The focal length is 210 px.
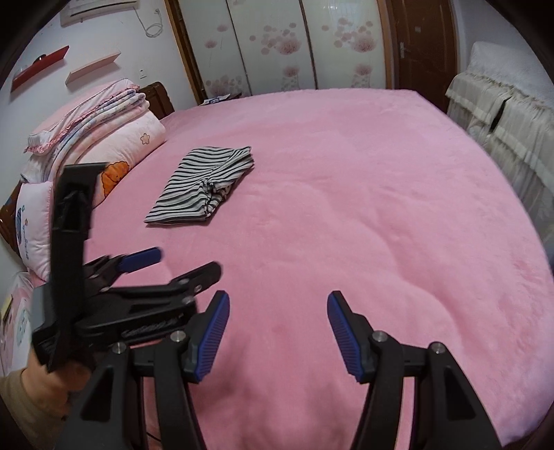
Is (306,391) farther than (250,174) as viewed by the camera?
No

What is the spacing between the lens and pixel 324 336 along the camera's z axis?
23.7cm

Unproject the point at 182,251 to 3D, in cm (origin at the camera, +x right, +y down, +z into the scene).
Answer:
(-18.3, 2.3, 37.7)

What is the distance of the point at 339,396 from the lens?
18.5 cm

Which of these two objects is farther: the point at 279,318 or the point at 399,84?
the point at 399,84

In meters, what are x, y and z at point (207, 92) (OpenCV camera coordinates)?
(-0.849, -1.750, 1.984)

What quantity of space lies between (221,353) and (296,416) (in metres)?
0.126

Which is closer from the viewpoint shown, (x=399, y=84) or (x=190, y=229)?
(x=190, y=229)

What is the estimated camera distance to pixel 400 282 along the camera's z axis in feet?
0.851

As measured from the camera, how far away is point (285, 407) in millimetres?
186

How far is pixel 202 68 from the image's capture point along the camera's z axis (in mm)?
1725

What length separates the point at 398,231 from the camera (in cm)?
31.4

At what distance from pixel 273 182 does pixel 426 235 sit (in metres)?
0.333

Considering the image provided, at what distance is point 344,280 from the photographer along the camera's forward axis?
0.279 m

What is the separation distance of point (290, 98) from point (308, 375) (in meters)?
1.328

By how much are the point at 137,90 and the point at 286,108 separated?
80.9cm

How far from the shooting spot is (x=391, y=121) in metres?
0.619
